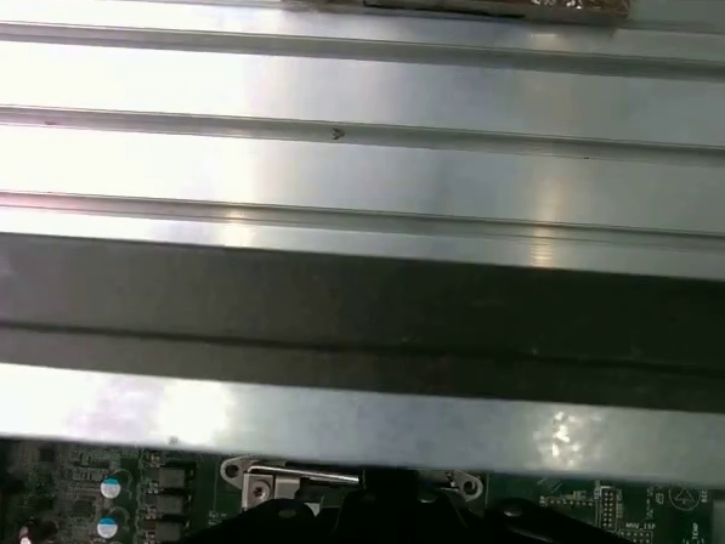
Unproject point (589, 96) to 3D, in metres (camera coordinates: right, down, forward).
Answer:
(0.104, -0.081, 0.223)

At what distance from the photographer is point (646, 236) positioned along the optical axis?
0.22m

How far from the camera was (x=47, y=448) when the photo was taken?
0.19 meters

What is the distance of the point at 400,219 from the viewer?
0.22 metres

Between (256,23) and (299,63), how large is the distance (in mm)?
28

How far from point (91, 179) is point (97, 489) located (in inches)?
5.26

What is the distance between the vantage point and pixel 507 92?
0.22 m

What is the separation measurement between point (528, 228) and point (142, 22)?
7.94 inches

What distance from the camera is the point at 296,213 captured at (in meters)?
0.22

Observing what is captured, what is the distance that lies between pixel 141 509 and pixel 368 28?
229mm

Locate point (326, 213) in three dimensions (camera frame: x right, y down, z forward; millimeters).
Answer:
(-17, -27, 220)

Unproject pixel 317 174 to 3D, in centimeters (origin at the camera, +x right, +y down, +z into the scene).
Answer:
(-2.0, -4.4, 22.0)

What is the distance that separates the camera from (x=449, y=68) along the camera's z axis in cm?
22.4

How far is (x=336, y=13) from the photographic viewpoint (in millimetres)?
225

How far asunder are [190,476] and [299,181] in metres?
0.13

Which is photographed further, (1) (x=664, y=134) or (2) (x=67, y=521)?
(1) (x=664, y=134)

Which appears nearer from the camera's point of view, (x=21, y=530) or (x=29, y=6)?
(x=21, y=530)

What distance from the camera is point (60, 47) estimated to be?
22.1 centimetres

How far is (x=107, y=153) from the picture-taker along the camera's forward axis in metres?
0.22
